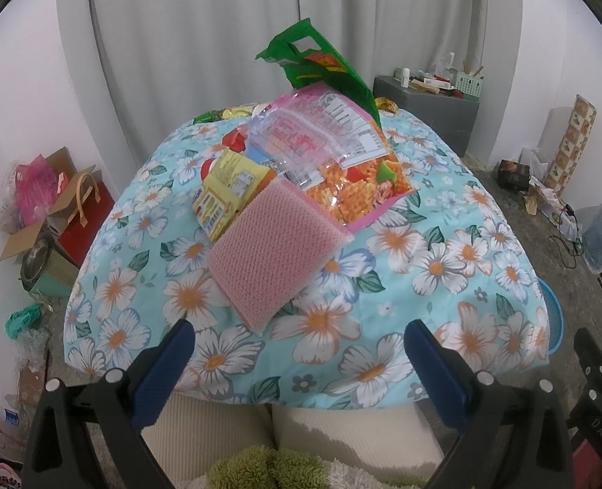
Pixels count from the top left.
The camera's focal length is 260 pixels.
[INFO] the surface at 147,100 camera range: 0.823 meters
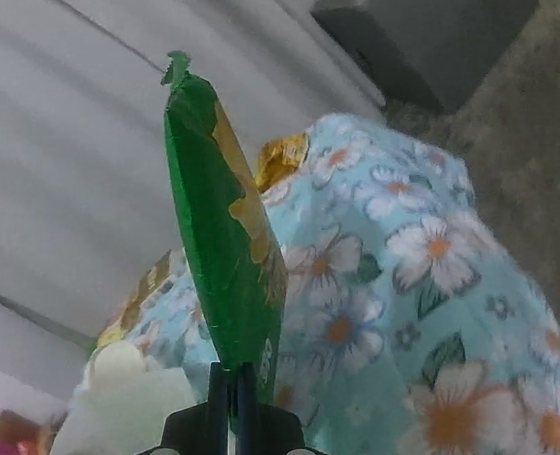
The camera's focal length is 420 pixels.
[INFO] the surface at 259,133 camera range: 1.078 meters
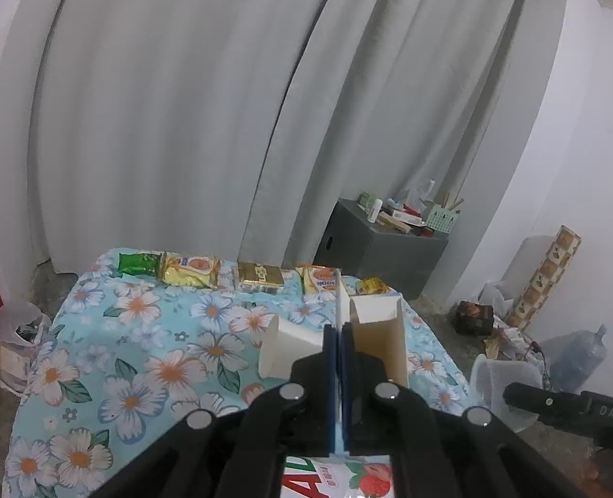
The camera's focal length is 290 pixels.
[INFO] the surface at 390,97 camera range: 1.058 meters
